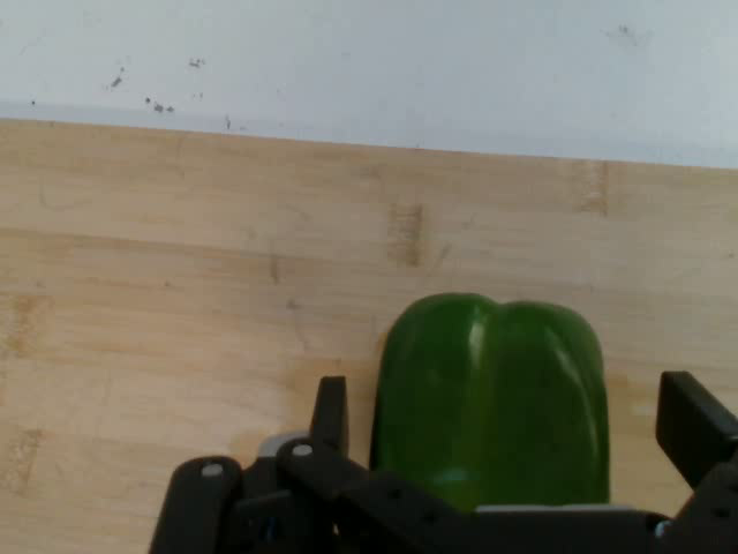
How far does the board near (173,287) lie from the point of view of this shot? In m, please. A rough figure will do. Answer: ~0.26 m
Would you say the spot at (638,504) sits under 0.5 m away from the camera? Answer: yes
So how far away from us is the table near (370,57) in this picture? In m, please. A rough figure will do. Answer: ~0.28 m
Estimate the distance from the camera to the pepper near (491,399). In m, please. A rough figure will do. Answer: ~0.18 m
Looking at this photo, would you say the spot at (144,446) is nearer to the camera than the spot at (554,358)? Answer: no
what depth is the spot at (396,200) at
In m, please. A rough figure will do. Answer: ~0.25 m
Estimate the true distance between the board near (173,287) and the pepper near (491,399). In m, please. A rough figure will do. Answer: ~0.13 m
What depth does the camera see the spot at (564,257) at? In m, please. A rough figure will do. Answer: ~0.24 m
